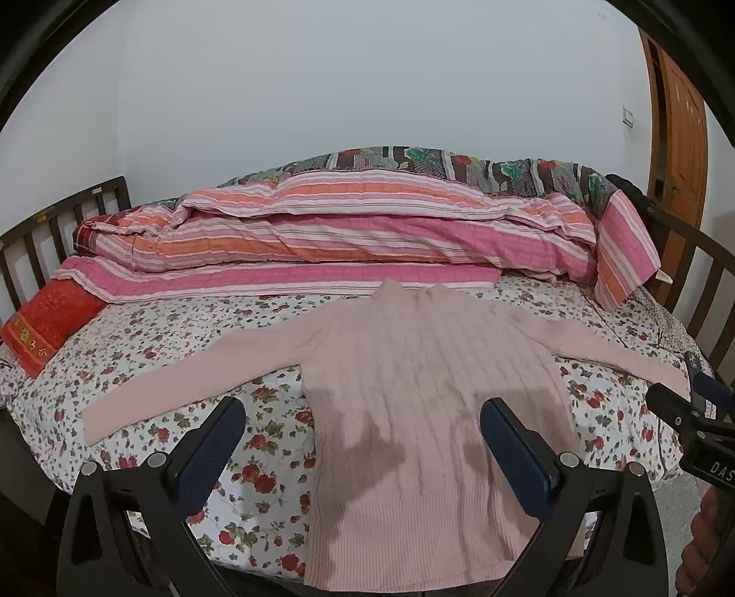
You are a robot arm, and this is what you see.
The actual distance between the surface at x=221, y=290 and the surface at x=477, y=366 is close to 52.3 cm.
Between the surface at x=284, y=159 and the surface at x=171, y=222, the greater distance from the camera belongs to the surface at x=284, y=159.
Along the optical axis, the surface at x=249, y=211 lies beyond the surface at x=228, y=509 by 34.5 cm.
The camera sees the surface at x=428, y=413 at a depth of 30.5 cm.
The camera depth at the surface at x=221, y=290 is 56.2 cm.
